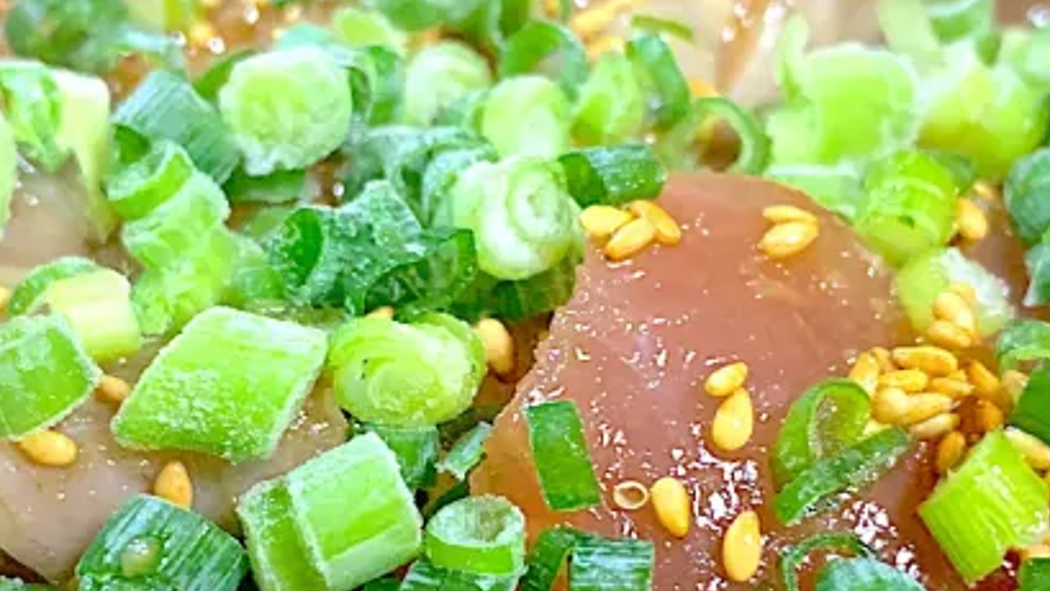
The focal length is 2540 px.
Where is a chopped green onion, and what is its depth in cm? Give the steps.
Location: (224, 386)
Edge pixels: (114, 432), (327, 340)
Size in pixels = sqrt((327 - 114)^2 + (432 - 340)^2) = 232 px
Actual size: about 1.3 cm
Depth = focal length * actual size / size in pixels = 2540 * 1.3 / 232 = 14.2 cm
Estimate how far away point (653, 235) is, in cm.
14.5
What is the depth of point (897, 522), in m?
0.140
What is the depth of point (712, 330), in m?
0.142
